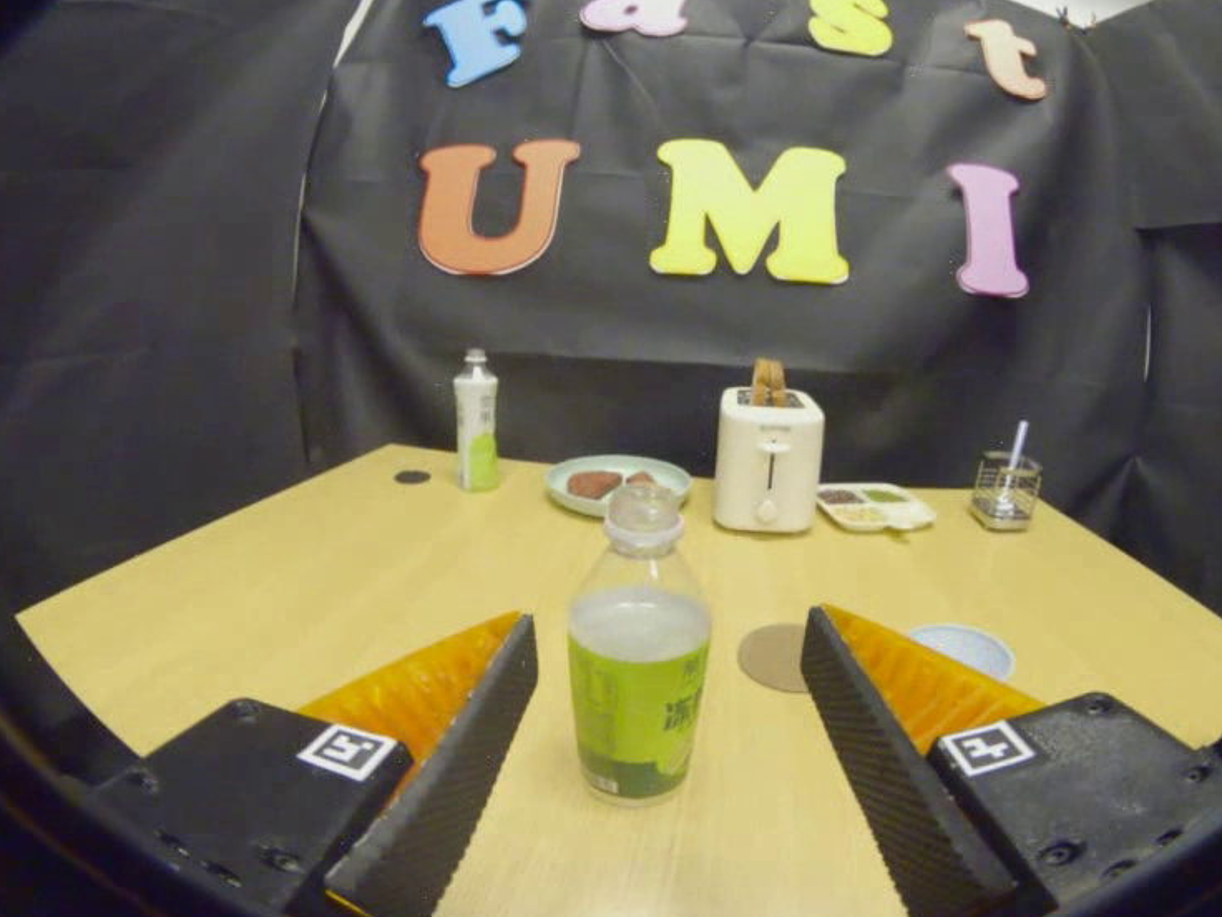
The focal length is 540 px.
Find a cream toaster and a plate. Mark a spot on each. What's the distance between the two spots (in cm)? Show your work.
Cream toaster: at (766, 484), depth ≈ 60.1 cm
Plate: at (558, 492), depth ≈ 65.2 cm
Difference across the image ≈ 24.9 cm
Depth difference = 65.2 − 60.1 = 5.1 cm
Total distance = √(difference across the image² + depth difference²) = √(24.9² + 5.1²) = 25.4 cm
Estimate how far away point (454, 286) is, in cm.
88.7
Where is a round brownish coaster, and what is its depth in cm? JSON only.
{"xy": [772, 642], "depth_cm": 37.0}
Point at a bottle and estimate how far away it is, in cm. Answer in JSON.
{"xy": [640, 617], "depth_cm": 17.3}
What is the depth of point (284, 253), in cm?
80.4
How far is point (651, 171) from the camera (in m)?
0.86
